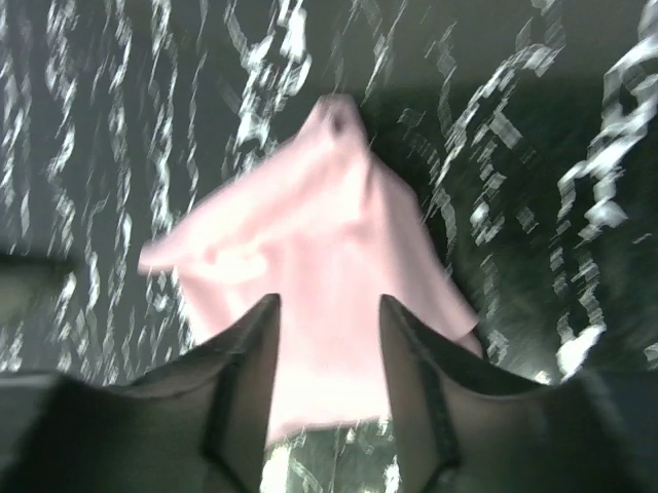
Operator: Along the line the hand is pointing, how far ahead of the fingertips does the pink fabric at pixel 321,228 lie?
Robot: That'd be 76 millimetres.
